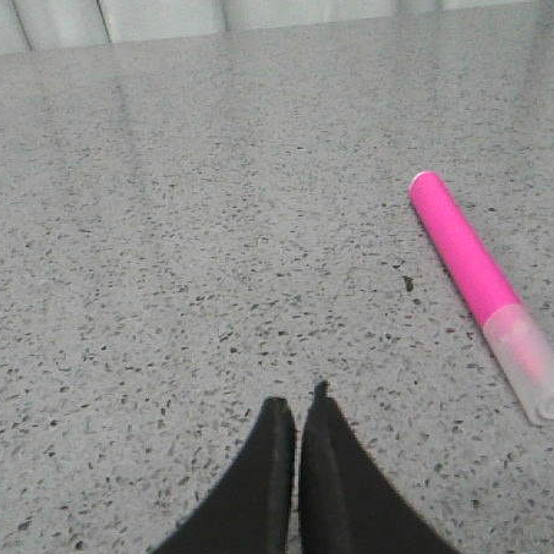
How far should I advance the hand so its fingertips are level with the pen @ (493, 295)? In millimeters, please. Number only. 79
Where does the pen @ (493, 295) sit, left or right, with respect to the gripper? right
